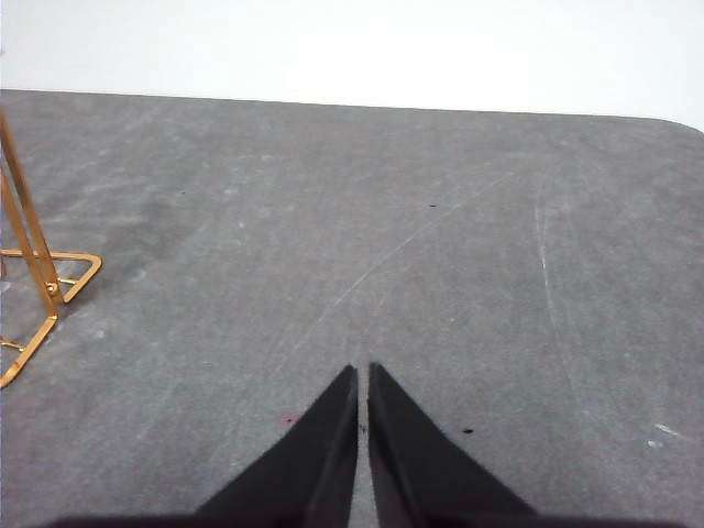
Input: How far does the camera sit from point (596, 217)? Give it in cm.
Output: 44.5 cm from the camera.
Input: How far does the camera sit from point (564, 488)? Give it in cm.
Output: 22.8 cm from the camera.
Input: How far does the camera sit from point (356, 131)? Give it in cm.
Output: 60.2 cm from the camera.
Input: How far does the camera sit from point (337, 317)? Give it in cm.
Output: 31.9 cm from the camera.
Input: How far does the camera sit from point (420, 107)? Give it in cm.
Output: 69.1 cm from the camera.
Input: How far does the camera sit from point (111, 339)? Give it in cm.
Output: 29.5 cm from the camera.
